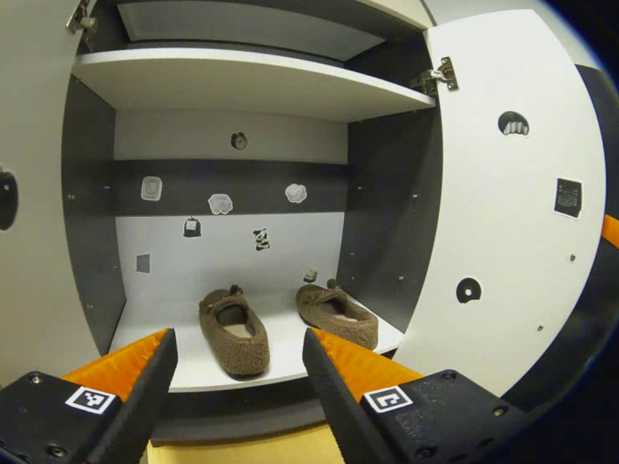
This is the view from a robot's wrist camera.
The surface at <388, 79> is less than 65 cm from camera, true?
A. No
B. Yes
Answer:
B
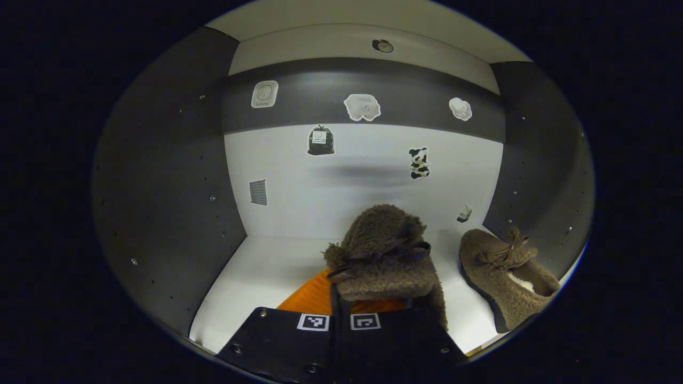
The surface at <443, 225> is less than 20 cm from camera, true?
A. Yes
B. No
Answer:
B
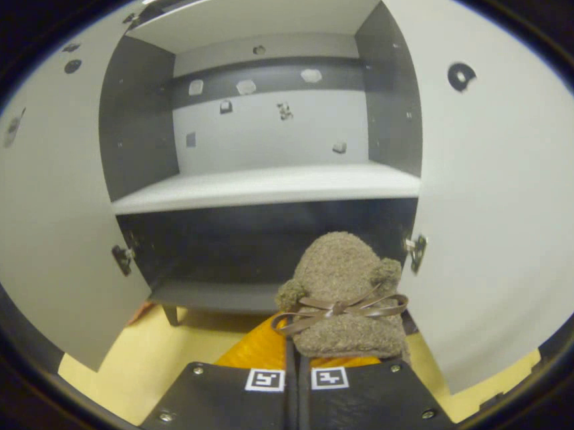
The floor @ <167, 352> is less than 10 cm from camera, true?
A. Yes
B. No
Answer:
B
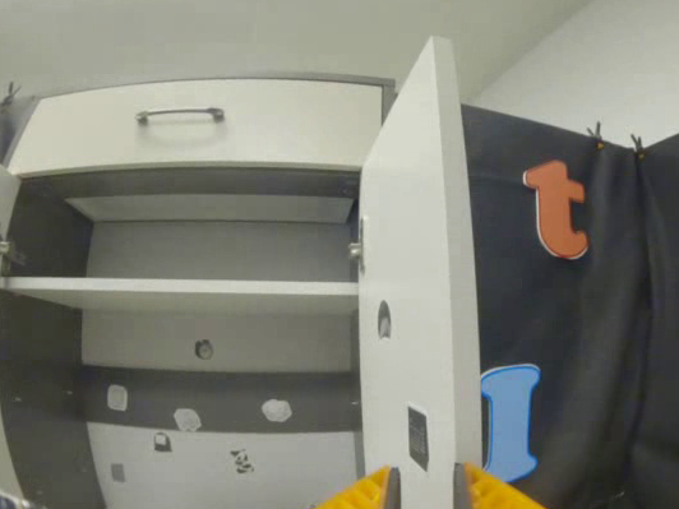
The surface at <592, 88> is less than 71 cm from camera, true?
A. Yes
B. No
Answer:
B
